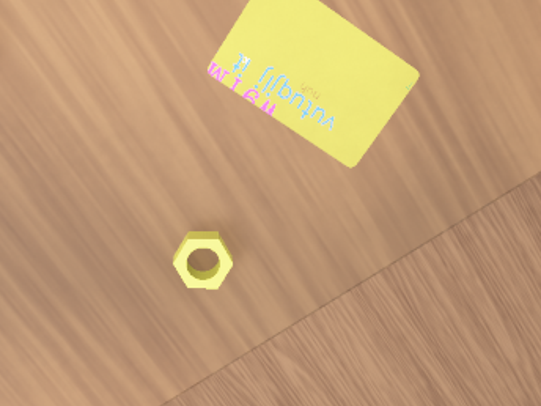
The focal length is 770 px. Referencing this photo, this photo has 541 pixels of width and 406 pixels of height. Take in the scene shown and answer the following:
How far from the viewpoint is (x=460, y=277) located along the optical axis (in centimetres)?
115.2

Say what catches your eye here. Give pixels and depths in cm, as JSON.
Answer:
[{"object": "nut", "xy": [203, 276], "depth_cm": 38.7}, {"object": "card", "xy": [312, 70], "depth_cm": 37.5}]

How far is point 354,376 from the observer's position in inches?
46.31

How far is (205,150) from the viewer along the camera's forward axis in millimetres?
380

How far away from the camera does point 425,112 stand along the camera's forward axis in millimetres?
386

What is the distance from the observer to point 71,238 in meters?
0.384

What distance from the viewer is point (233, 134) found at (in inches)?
14.95

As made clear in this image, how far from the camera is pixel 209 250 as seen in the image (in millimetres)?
393
